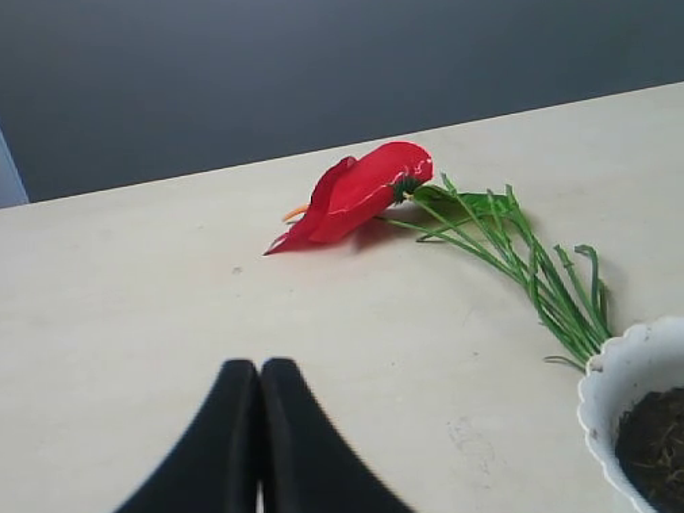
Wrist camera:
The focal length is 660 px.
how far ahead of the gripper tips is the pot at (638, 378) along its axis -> 155 mm.
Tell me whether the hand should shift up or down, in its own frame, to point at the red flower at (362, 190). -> In the gripper's frame, the vertical direction toward the red flower at (362, 190) is down.
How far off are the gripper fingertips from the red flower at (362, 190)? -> 431 mm, roughly.
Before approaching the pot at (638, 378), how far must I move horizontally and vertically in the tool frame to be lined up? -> Aligning the claw with the pot at (638, 378) in the gripper frame takes 170 mm to the right and 93 mm down.
